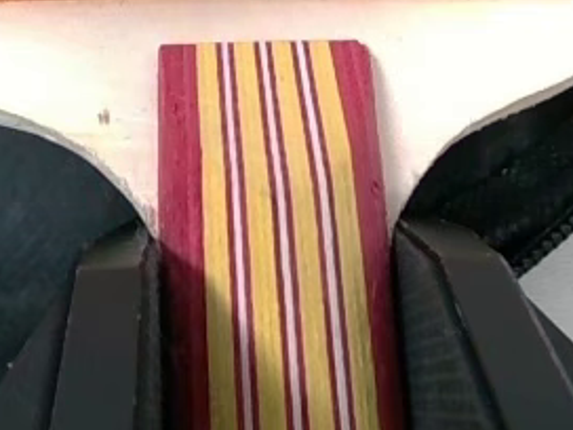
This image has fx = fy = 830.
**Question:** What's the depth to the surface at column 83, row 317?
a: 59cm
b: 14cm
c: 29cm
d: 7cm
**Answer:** d

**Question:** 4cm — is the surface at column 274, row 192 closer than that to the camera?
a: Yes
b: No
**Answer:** b

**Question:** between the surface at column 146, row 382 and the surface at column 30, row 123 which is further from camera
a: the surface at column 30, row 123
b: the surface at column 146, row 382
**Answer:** a

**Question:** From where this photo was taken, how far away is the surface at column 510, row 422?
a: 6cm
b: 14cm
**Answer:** a

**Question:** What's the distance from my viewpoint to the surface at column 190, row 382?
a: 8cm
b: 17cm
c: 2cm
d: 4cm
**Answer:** a

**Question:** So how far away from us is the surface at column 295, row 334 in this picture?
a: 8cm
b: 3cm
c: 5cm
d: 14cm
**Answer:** a

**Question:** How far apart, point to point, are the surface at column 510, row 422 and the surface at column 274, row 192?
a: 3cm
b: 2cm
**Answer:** a

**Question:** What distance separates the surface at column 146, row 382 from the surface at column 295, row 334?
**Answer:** 2cm

